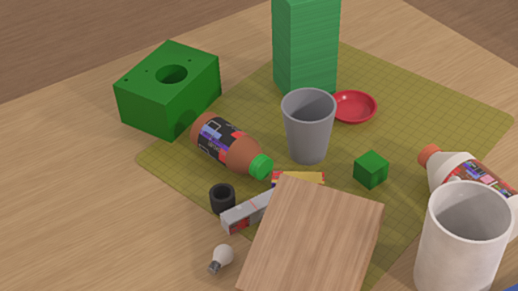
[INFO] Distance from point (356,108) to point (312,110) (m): 0.10
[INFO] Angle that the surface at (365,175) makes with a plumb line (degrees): 0
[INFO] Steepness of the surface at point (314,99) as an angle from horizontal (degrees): 82
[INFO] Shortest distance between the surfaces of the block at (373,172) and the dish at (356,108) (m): 0.07
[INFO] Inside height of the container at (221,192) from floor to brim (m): 0.02
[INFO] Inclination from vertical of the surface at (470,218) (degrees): 0
